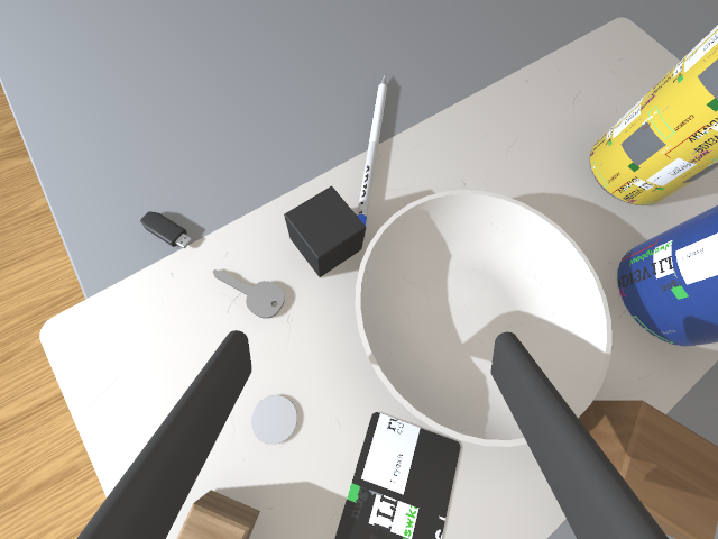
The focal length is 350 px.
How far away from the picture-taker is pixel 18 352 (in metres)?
1.06

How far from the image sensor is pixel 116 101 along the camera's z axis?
0.27 meters

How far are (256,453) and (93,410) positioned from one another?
9.4 centimetres

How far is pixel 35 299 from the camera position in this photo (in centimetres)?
112.1

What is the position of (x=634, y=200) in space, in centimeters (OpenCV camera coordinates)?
(20.5, -5.1, 26.3)

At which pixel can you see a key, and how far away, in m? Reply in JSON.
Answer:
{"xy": [257, 294], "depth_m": 0.222}

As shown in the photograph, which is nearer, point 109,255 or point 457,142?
point 109,255

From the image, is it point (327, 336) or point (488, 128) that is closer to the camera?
point (327, 336)

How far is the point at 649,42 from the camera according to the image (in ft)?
1.12

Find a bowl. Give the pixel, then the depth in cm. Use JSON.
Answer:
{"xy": [471, 295], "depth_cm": 23.2}

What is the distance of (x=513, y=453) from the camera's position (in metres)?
0.20

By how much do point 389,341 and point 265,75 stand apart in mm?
237

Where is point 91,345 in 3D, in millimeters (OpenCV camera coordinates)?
(-158, 45, 208)

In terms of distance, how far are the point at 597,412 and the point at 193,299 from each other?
0.25m

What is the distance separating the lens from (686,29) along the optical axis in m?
0.35

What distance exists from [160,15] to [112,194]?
0.18 m

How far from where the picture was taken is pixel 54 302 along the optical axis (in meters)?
1.12

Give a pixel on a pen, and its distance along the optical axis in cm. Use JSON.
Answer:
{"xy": [371, 153], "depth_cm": 26.2}

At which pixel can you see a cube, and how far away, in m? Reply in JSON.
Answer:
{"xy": [660, 464], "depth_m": 0.166}

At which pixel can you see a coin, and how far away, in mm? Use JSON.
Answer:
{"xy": [274, 419], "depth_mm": 200}

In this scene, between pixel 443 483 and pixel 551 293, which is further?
pixel 551 293

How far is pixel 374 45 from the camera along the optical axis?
12.23 inches

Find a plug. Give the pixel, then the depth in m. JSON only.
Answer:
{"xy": [165, 229], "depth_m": 0.229}
